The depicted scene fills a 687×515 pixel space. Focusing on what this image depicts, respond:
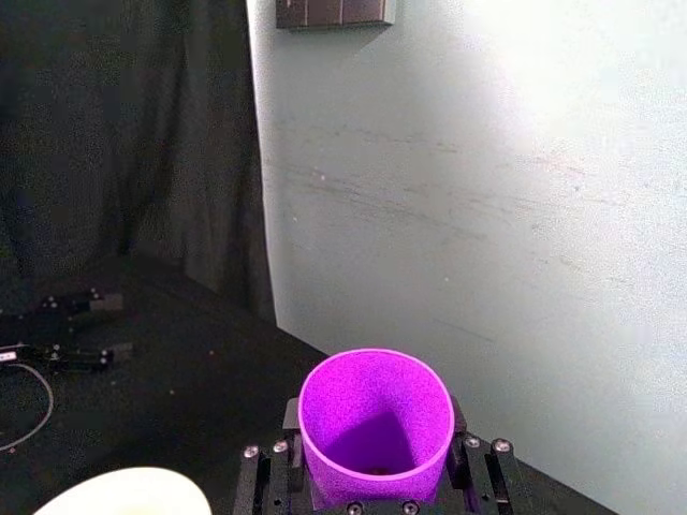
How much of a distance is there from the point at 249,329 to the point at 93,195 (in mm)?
458

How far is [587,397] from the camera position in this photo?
682 mm

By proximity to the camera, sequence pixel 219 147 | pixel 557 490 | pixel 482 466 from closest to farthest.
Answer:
pixel 482 466 < pixel 557 490 < pixel 219 147

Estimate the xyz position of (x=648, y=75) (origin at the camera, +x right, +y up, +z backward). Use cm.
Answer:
(38.6, 23.0, -52.8)

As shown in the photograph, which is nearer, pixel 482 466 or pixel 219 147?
pixel 482 466

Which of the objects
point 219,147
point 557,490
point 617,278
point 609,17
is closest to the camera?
point 557,490

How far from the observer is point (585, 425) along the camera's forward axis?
69.6cm

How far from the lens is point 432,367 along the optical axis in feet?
2.849

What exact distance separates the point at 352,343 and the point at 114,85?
28.87 inches

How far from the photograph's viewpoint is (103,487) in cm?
31.9

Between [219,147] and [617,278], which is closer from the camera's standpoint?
[617,278]

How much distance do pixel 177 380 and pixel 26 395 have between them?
0.175m

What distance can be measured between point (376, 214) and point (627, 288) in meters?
0.446

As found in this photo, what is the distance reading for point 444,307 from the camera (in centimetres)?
80.8

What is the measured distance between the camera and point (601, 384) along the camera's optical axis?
26.08 inches

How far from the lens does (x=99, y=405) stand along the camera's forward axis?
1.640 feet

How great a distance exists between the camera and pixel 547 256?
66.4 cm

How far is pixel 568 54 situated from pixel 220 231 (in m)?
0.772

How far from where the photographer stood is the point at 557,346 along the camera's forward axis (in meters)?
0.691

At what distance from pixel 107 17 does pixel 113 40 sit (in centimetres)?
3.6

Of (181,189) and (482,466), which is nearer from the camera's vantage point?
(482,466)

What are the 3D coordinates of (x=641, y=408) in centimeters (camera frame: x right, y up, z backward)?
(45.2, -22.8, -63.5)

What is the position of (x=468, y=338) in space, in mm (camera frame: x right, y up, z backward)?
(236, -151, -793)
